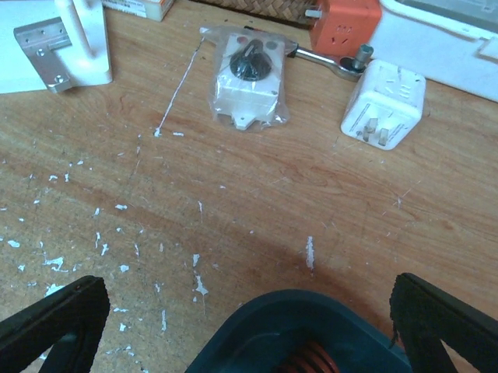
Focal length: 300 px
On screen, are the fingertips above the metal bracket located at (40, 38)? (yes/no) No
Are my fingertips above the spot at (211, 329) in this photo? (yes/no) Yes
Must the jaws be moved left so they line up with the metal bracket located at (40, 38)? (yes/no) Yes
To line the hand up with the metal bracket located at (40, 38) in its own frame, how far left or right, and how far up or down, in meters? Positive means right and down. -0.195, -0.069
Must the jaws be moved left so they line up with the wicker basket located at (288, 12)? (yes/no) No
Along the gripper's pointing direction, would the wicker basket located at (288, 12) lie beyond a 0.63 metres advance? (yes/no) No
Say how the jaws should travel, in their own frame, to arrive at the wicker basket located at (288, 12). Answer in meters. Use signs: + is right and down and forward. 0.042, -0.096, 0.341
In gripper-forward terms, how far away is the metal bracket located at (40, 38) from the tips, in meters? 0.233
